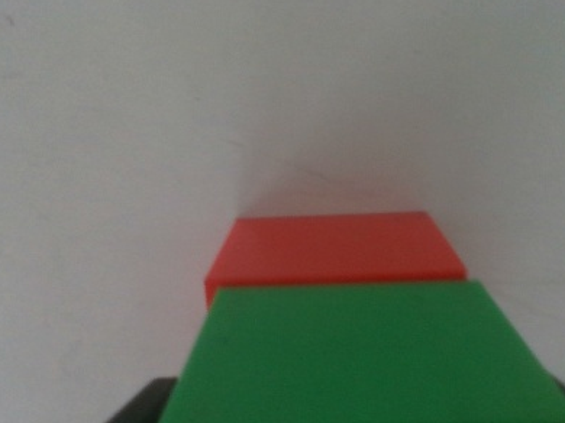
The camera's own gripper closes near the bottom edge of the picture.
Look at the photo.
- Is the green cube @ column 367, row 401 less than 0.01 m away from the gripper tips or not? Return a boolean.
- False
